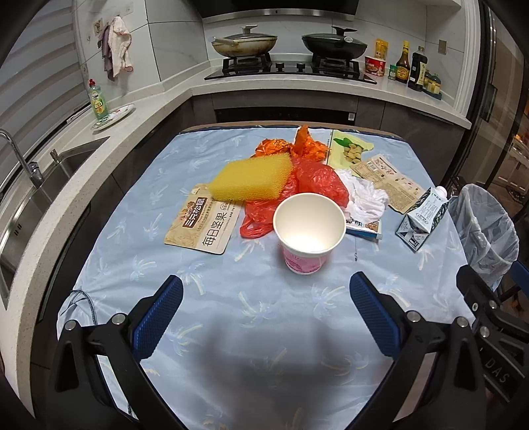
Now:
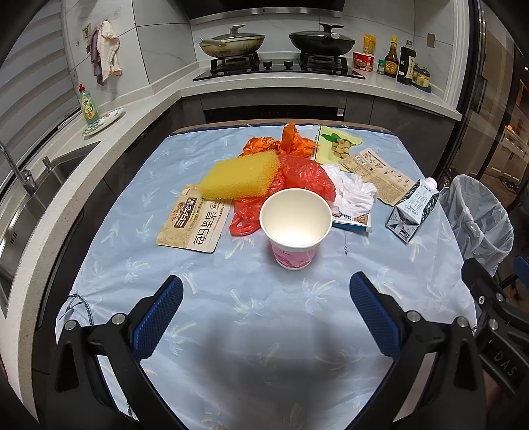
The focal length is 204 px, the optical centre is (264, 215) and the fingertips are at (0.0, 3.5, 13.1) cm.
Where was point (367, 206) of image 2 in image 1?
[378, 212]
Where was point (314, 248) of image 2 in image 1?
[327, 254]
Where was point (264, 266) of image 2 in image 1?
[274, 269]
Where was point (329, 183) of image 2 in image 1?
[342, 189]
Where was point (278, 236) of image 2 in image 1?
[291, 240]
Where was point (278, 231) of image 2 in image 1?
[291, 235]
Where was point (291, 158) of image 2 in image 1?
[304, 161]
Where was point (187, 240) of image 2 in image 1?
[196, 240]
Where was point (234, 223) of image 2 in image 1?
[245, 225]
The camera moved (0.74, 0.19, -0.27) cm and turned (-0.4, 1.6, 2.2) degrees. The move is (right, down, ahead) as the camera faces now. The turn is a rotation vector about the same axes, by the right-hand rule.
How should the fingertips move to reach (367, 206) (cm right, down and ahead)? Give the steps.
Match in image 1: (378, 212)
Lens distortion: too large to triangulate
Depth ≈ 27.2 cm
Right of the camera ≈ 15.0 cm
Down from the camera ≈ -1.3 cm
Offset = (right, down, depth) - fingertips = (15.0, -1.3, 27.2) - (0.0, 3.5, 13.1) = (15.0, -4.8, 14.1) cm
Between the fingers? no
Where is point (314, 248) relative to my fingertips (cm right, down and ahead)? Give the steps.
Match in image 1: (327, 254)
Lens distortion: small
Without the rotation = (327, 254) rotated by (0.4, -1.6, -2.2) degrees = (322, 250)
Parallax in x = 322 - 314 = 8 px, too small to triangulate
Depth ≈ 19.0 cm
Right of the camera ≈ 4.8 cm
Down from the camera ≈ 3.2 cm
Offset = (right, down, depth) - fingertips = (4.8, 3.2, 19.0) - (0.0, 3.5, 13.1) = (4.8, -0.3, 5.9) cm
Between the fingers? no
